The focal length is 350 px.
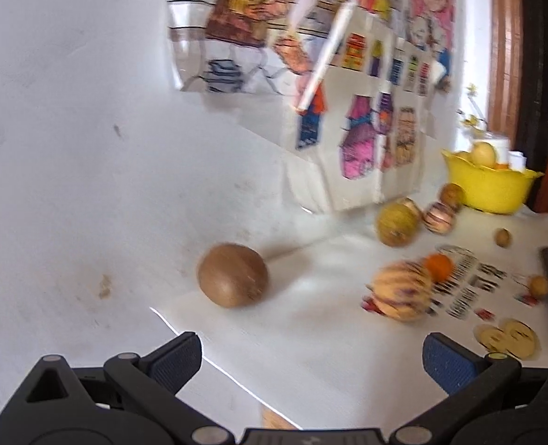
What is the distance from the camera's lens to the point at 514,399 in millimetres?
69

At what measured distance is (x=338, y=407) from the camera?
18.6cm

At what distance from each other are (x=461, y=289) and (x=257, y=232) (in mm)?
224

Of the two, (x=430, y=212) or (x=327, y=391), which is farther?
(x=430, y=212)

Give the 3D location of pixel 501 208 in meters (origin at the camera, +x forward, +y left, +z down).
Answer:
(0.566, -0.434, -0.036)

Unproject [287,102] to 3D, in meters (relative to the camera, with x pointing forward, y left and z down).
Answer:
(0.341, -0.012, -0.123)

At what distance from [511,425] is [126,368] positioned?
9.7 centimetres

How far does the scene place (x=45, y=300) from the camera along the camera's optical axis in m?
0.218

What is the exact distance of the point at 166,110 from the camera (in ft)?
0.840

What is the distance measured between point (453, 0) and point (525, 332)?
26.99 inches

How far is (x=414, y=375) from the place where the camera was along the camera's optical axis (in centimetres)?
20.8

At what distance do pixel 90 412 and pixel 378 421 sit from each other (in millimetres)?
170

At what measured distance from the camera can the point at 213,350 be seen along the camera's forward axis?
0.234 m

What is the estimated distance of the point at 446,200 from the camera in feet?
1.892

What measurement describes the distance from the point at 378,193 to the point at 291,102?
21.4cm

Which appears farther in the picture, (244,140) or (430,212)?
(430,212)

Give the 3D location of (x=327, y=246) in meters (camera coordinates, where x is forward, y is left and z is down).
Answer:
(0.413, -0.064, 0.029)

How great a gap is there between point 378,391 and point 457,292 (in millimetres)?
174

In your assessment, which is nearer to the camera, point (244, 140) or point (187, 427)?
point (187, 427)

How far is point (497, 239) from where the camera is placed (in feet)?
1.438

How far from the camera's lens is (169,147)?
0.268 m

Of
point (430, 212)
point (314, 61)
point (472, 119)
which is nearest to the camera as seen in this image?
point (314, 61)

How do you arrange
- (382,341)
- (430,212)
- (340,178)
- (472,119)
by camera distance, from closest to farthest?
(382,341) < (340,178) < (430,212) < (472,119)
